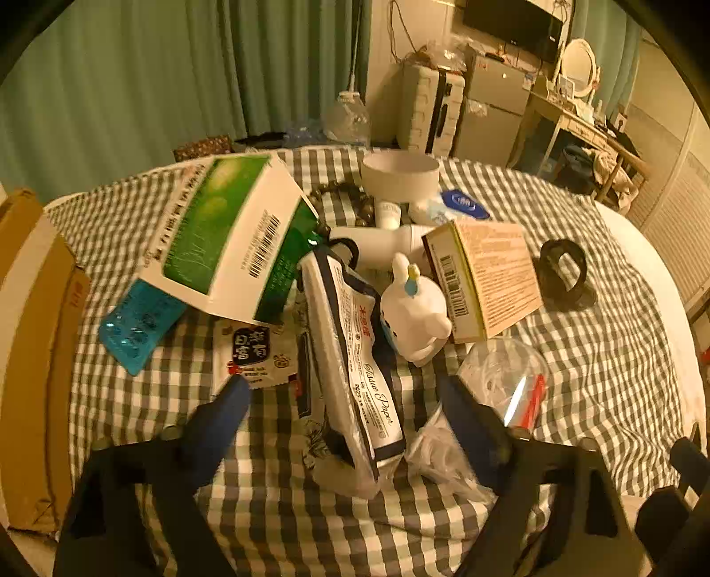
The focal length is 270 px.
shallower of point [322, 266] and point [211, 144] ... point [322, 266]
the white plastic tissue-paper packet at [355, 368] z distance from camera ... 119 millimeters
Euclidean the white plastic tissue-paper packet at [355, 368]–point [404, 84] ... 1699 millimeters
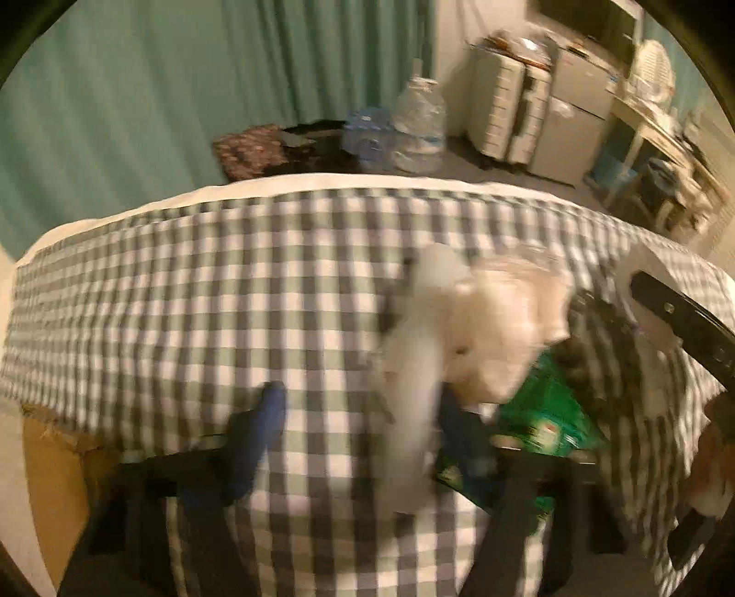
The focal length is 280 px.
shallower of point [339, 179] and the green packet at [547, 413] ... the green packet at [547, 413]
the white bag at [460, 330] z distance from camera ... 100 millimeters
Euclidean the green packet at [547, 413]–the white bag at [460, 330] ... 55 millimeters
